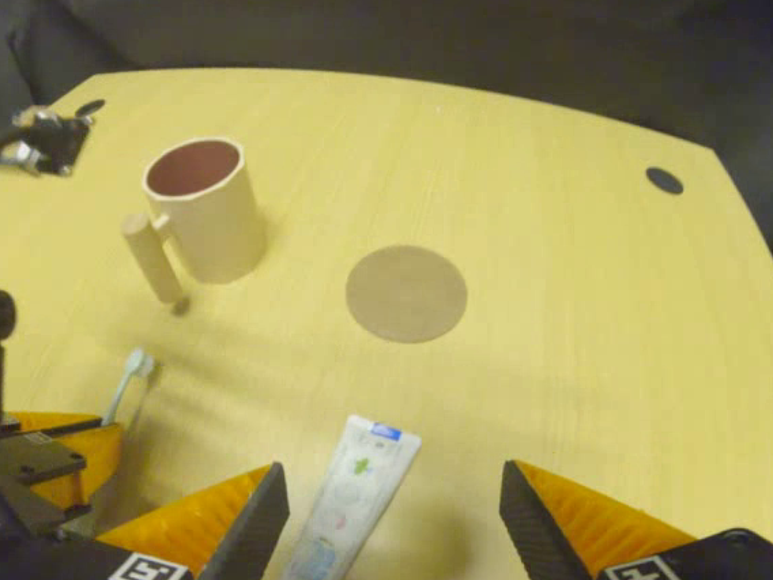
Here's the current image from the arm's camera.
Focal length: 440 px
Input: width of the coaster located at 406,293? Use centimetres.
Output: Around 9.1 centimetres, I'd say.
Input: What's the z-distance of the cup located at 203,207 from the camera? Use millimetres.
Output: About 257 millimetres.
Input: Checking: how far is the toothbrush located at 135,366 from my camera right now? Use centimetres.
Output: Around 24.9 centimetres.
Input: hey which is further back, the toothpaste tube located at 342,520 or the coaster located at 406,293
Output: The farther one is the coaster.
